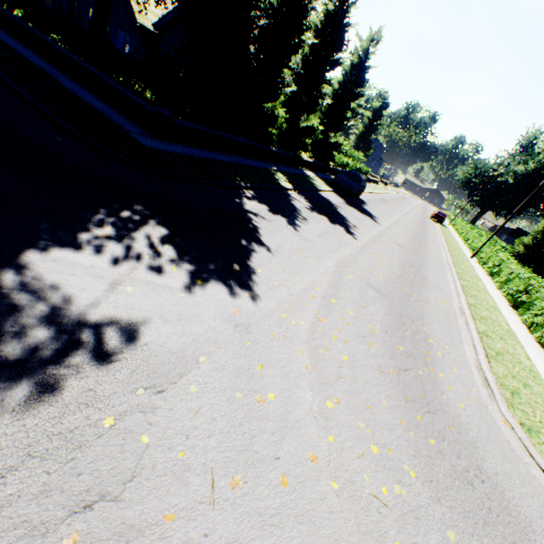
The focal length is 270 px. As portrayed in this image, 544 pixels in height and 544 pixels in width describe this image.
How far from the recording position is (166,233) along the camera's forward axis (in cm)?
514

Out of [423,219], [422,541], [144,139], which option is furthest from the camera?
[423,219]

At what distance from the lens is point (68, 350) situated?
2674 mm

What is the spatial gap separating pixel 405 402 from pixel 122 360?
413cm

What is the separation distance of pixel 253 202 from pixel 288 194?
150 inches

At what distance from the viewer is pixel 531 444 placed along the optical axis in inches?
190

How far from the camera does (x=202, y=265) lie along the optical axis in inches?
190

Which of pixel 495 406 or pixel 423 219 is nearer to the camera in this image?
pixel 495 406

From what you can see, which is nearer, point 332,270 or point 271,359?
point 271,359

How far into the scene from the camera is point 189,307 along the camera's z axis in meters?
3.87

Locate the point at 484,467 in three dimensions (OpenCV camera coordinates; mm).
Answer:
(3096, 2848, 3971)

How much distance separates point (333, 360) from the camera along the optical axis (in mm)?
4359

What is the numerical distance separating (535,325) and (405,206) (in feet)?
107

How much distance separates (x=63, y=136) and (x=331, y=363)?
788 cm

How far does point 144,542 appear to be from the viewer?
1.89m

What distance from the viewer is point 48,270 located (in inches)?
130

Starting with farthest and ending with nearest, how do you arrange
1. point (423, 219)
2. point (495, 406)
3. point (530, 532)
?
point (423, 219) → point (495, 406) → point (530, 532)

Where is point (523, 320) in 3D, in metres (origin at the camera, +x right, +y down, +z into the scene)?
(11.63, 2.26, 12.59)

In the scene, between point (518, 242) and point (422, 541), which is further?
point (518, 242)

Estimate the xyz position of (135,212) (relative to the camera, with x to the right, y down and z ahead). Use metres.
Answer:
(-2.62, -1.14, 5.23)

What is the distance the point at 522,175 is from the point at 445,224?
25898 millimetres

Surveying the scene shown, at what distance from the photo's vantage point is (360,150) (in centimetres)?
6181

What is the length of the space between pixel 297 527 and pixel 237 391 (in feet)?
4.29
